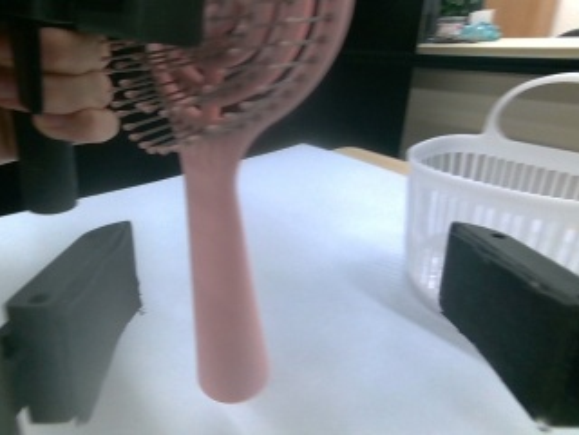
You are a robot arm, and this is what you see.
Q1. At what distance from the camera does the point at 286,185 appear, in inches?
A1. About 19.0 inches.

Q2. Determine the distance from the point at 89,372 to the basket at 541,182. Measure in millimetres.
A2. About 300 millimetres.

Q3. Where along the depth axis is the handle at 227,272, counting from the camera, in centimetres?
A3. About 12.7 centimetres.

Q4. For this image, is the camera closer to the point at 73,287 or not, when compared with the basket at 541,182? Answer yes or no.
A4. Yes.

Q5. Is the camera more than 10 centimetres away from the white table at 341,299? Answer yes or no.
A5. Yes.

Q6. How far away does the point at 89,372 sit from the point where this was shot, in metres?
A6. About 0.073 metres.

